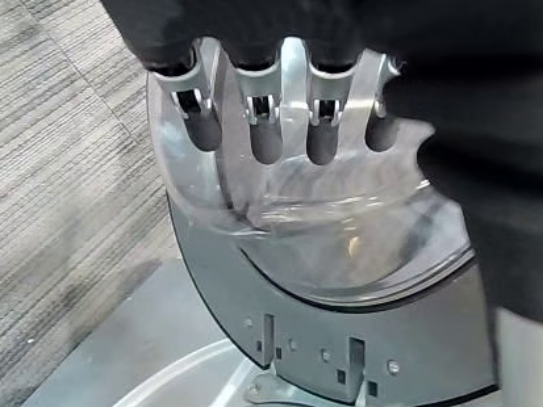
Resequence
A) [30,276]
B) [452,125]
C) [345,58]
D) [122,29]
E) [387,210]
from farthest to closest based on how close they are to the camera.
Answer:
[30,276] → [387,210] → [345,58] → [122,29] → [452,125]

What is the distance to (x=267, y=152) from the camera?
7.08 inches

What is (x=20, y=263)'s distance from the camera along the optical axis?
1.719ft

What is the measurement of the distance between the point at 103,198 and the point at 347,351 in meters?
0.428

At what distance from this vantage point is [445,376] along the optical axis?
0.223 meters

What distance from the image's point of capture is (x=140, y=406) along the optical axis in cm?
39.9

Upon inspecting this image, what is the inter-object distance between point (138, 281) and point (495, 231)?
1.940 ft

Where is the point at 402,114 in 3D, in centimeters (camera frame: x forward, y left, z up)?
(7.1, -2.3, 1.5)

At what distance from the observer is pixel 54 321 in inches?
21.47

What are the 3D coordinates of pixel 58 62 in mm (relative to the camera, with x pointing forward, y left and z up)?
(554, 271, 181)

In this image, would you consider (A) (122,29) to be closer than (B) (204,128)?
Yes

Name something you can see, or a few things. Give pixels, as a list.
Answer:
- door glass [331,264]

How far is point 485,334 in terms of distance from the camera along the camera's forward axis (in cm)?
20.7

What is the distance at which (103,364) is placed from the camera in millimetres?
481

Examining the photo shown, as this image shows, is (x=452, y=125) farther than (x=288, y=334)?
No

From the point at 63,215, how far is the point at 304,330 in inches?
15.36

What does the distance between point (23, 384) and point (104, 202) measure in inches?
9.48

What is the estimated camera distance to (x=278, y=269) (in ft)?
1.059
